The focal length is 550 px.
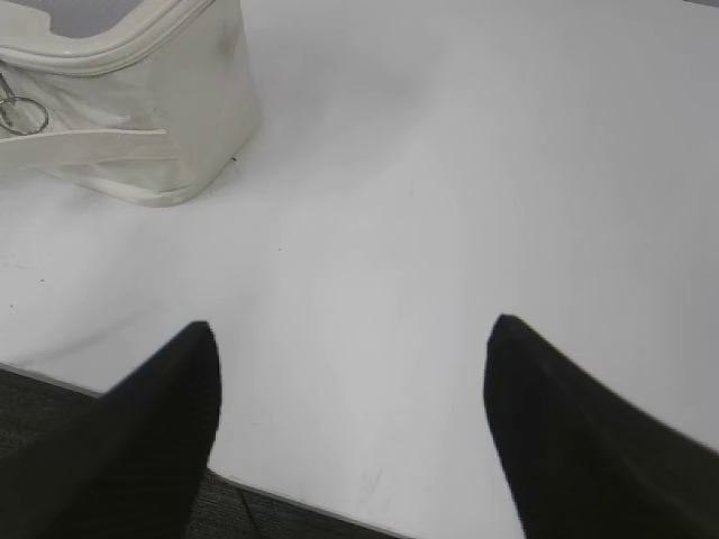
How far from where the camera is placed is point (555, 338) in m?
0.332

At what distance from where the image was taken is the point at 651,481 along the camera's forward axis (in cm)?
6.4

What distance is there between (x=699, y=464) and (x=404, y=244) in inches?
11.60

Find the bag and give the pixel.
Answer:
(125, 101)

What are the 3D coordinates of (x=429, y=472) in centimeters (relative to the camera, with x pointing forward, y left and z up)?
(28.5, -3.5, -11.5)

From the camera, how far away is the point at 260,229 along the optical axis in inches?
14.15

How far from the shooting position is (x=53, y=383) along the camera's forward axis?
296 mm

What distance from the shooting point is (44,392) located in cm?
29.4

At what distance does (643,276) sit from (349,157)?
0.213 meters

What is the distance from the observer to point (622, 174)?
0.411 meters

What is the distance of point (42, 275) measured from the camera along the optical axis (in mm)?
328

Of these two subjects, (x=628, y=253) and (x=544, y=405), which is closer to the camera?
(x=544, y=405)

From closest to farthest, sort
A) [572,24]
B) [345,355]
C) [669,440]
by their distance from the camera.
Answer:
1. [669,440]
2. [345,355]
3. [572,24]

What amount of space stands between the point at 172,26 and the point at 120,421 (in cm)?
25.7

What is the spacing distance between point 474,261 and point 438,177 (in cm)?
7.2

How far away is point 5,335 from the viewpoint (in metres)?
0.308

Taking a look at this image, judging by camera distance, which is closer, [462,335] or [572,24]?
[462,335]

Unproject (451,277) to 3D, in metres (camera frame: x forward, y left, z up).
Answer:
(0.349, -0.056, -0.018)
